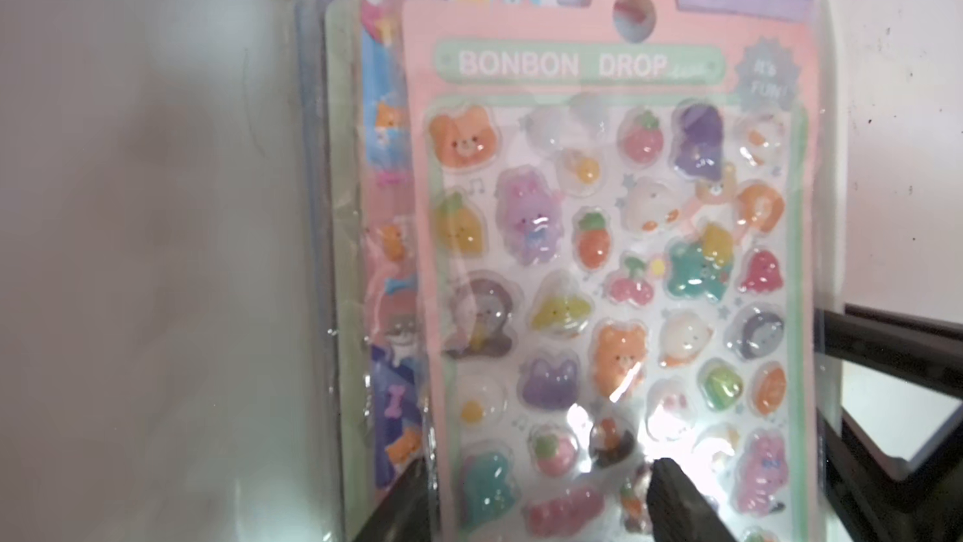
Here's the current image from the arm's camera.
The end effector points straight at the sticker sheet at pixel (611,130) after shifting 1.6 cm right and 6.4 cm up.
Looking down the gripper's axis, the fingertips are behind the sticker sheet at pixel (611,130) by 3.5 cm.
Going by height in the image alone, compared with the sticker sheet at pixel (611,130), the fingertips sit lower.
